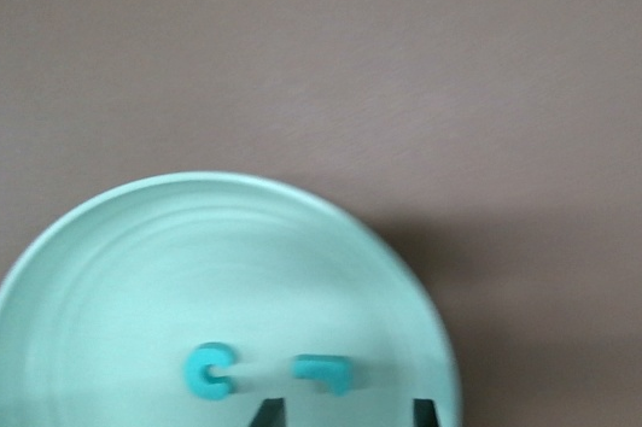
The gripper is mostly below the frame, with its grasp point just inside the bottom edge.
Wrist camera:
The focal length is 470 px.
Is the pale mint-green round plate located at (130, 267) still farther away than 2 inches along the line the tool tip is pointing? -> no
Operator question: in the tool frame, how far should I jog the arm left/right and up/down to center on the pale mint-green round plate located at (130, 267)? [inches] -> Go 3.7 inches left and 2.0 inches up.
